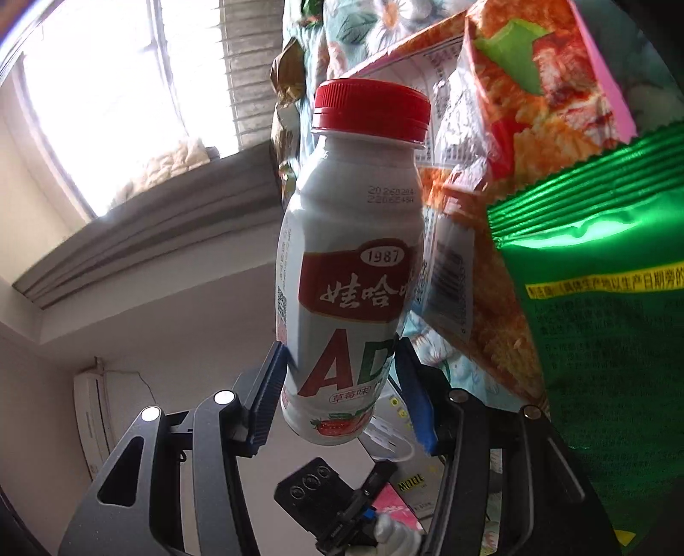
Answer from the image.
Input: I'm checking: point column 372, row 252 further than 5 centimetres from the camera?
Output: Yes.
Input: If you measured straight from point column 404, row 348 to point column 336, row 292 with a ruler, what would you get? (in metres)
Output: Roughly 0.04 metres.
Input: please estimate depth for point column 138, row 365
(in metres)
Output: Roughly 1.38 metres.
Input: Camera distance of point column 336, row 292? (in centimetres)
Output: Roughly 8 centimetres.
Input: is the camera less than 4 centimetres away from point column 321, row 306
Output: No.
